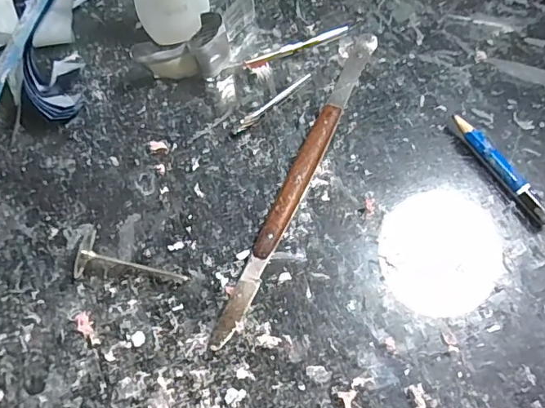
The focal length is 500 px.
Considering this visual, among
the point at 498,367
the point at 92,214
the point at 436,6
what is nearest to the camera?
the point at 498,367

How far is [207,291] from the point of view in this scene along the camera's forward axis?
0.734 feet

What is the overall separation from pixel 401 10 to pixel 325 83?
66 mm

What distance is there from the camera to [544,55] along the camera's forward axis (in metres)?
0.261

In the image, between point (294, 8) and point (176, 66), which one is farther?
point (294, 8)

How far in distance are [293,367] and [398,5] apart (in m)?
0.201

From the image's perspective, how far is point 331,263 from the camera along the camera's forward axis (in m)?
0.227

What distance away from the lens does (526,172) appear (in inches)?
9.32

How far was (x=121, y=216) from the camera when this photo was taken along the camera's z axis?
0.238 metres

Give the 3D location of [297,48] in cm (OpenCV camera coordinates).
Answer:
(1.4, -8.4, 26.6)

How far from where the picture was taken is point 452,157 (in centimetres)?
24.2

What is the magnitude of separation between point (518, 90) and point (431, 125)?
5.2 cm

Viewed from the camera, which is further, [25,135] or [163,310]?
[25,135]

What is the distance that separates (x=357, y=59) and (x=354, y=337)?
5.57 inches

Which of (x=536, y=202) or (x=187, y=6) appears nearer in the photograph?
(x=536, y=202)

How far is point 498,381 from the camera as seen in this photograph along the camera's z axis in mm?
206

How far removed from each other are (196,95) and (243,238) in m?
0.081

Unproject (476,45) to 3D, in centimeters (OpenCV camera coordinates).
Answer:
(11.1, -8.6, 26.2)

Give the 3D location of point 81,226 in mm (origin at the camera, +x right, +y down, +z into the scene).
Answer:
(-88, 10, 236)

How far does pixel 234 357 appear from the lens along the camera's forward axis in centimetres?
21.4

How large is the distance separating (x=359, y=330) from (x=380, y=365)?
16mm

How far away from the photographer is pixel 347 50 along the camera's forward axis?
0.862 feet

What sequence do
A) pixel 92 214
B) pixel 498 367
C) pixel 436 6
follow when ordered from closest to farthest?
1. pixel 498 367
2. pixel 92 214
3. pixel 436 6
